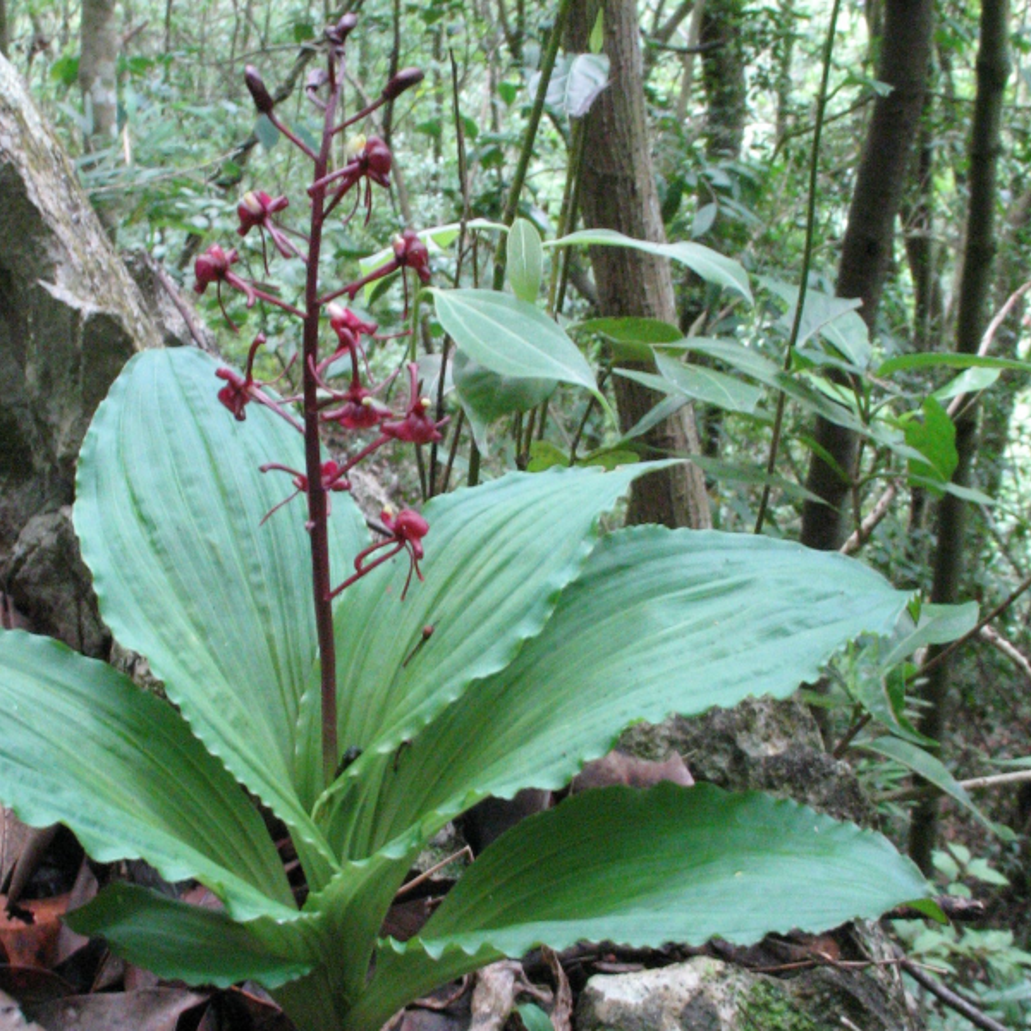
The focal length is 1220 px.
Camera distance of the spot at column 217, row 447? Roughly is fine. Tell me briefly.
Close to 21 in.
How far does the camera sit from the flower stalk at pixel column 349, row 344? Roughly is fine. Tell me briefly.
Looks like 17 in.
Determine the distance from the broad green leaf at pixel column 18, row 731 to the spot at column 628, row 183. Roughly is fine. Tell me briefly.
approx 20 in
